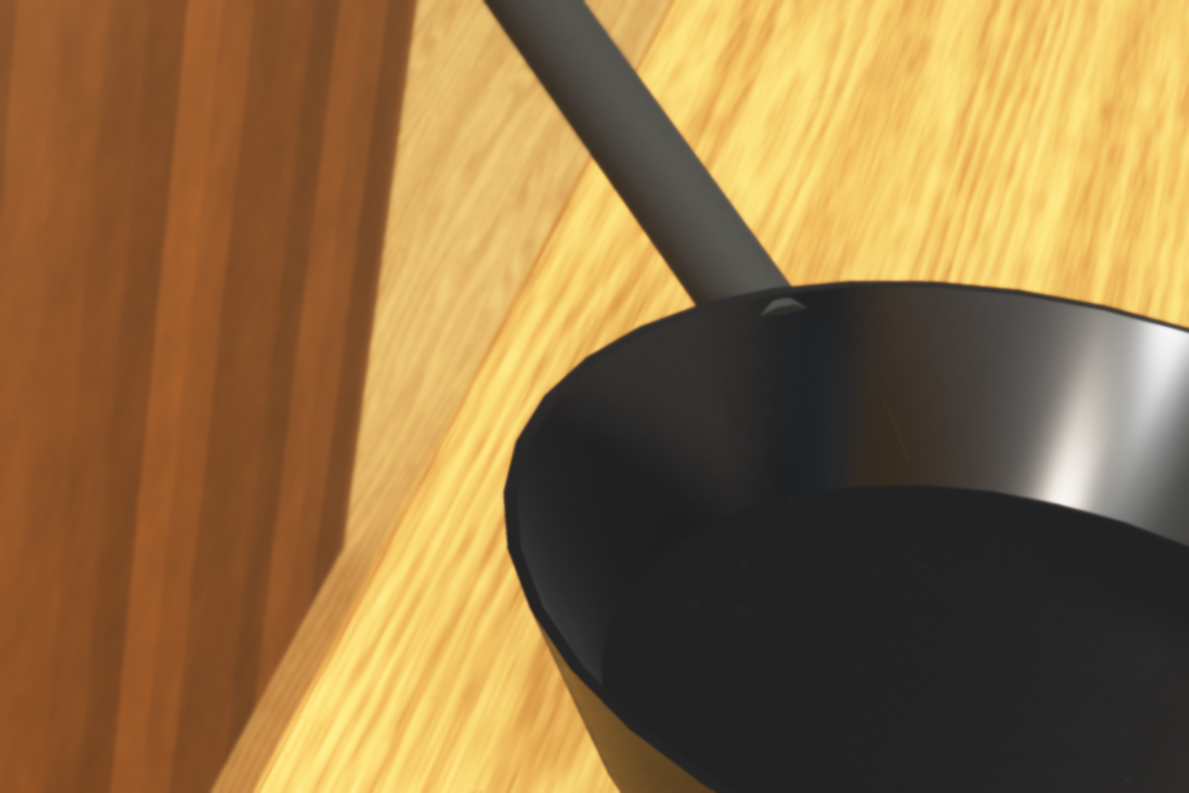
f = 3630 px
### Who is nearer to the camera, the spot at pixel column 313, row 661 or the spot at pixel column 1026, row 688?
The spot at pixel column 1026, row 688.

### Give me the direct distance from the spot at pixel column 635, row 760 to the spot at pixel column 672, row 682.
About 7.4 cm.

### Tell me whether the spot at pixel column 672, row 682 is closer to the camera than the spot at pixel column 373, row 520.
Yep.

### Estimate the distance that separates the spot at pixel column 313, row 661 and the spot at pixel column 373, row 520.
About 17.1 cm.

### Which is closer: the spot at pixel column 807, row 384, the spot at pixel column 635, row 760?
The spot at pixel column 635, row 760.

